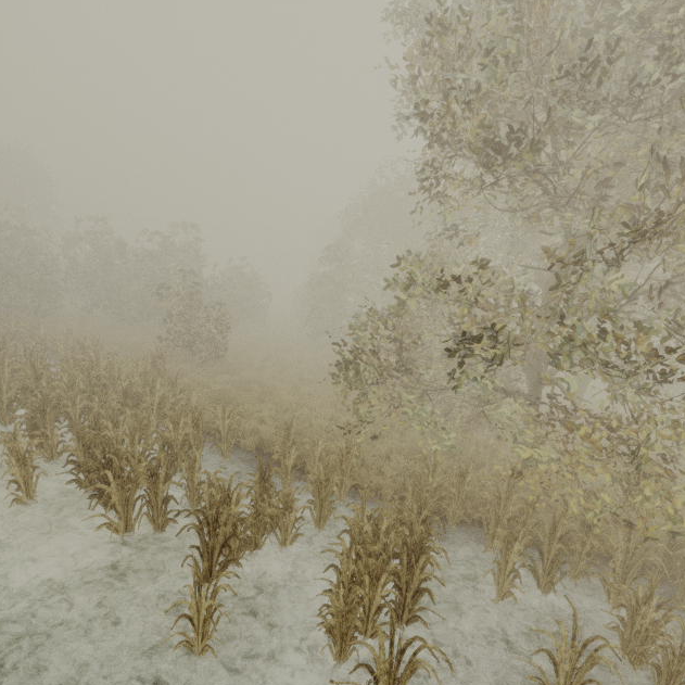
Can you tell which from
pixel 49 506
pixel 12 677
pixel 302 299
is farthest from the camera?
pixel 302 299

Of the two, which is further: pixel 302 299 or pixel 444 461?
pixel 302 299

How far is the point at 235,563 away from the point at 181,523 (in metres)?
1.88

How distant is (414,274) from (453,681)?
5734mm

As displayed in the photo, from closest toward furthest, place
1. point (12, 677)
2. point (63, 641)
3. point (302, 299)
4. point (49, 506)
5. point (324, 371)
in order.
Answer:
1. point (12, 677)
2. point (63, 641)
3. point (49, 506)
4. point (324, 371)
5. point (302, 299)

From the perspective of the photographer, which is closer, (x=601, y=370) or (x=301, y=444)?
(x=601, y=370)

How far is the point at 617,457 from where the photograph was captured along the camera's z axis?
578cm

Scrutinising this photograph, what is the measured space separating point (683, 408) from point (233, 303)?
26204 mm

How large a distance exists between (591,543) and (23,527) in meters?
10.5

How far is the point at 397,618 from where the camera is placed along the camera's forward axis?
213 inches

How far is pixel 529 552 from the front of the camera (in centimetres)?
742

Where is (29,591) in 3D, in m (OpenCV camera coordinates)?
(-5.02, 3.99, 5.56)

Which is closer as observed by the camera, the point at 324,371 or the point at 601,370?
the point at 601,370

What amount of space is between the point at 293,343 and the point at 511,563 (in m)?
19.2

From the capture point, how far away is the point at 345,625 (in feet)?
15.5

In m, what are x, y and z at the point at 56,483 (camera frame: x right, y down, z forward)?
(-6.64, 3.28, 8.05)

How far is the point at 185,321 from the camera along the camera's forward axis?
664 inches

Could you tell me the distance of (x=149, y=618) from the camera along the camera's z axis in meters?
5.31

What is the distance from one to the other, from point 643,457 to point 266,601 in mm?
5914

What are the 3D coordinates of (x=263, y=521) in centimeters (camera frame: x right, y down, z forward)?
(-145, 328, 634)

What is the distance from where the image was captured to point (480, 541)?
7.56 m

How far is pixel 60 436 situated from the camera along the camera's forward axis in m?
9.11
